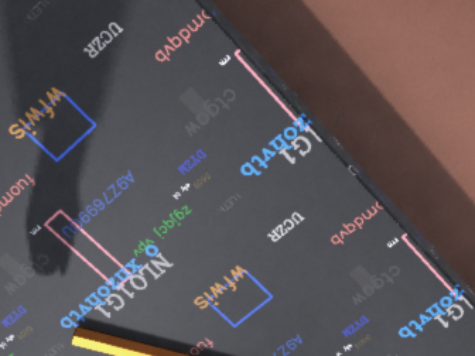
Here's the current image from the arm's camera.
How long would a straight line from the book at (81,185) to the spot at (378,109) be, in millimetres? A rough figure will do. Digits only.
84
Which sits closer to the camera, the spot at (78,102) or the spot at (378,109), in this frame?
spot at (78,102)
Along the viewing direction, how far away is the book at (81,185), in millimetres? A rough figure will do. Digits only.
145
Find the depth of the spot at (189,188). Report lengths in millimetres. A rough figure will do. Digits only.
146
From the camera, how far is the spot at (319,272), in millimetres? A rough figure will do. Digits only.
156
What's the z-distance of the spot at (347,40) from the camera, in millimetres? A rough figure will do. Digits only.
158
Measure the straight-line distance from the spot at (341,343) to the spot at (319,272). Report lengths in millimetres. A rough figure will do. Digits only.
23
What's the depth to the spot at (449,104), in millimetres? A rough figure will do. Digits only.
166
